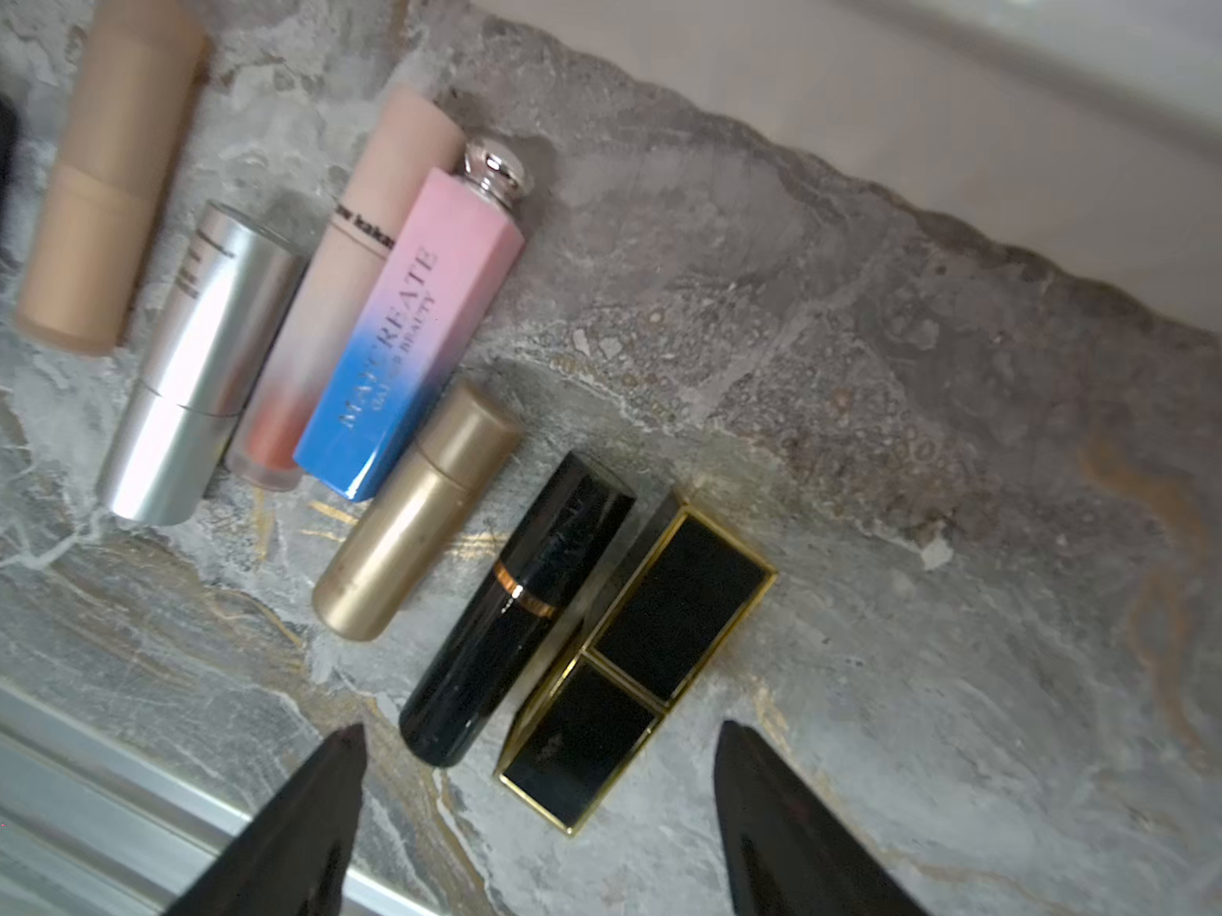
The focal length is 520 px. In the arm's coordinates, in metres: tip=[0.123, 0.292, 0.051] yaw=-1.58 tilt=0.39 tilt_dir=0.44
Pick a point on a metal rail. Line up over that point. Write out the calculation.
Metal rail: at (69, 755)
Going straight down, the gripper lands at: (567, 695)
Error right in the image: about -0.167 m
Error up in the image: about -0.050 m
Image right, in the arm's axes = (cos(yaw), sin(yaw)) = (cos(-1.58), sin(-1.58)) = (-0.009, -1.000)
Image up, in the arm's axes = (-sin(yaw), cos(yaw)) = (1.000, -0.009)
Move = error right * image right + error up * image up = -0.167 * (-0.009, -1.000) + (-0.050) * (1.000, -0.009) = (-0.048, 0.167) m
Target = tip + move = (0.123, 0.292) + (-0.048, 0.167) = (0.075, 0.459) m
Length of the move = sqrt((-0.048)^2 + 0.167^2) = 0.174 m
Lined up already (within 0.02 m)? 0.174 >= 0.02, so no
